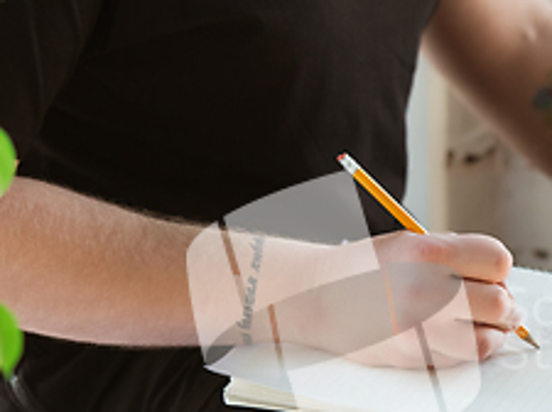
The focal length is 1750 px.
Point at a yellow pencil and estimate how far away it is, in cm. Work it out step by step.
Position in the image: (401, 214)
Edge pixels: (337, 155), (538, 349)
Apparent span = sqrt((538 - 337)**2 + (349 - 155)**2) = 279 px
Real span ~ 15.4 cm
Distance = focal length * real span / apparent span = 1750 * 15.4 / 279 = 96.6 cm
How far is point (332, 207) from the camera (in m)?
1.106
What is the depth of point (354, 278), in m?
0.963
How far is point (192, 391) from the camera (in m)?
1.006
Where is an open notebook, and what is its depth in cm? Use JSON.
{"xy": [548, 393], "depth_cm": 94.3}
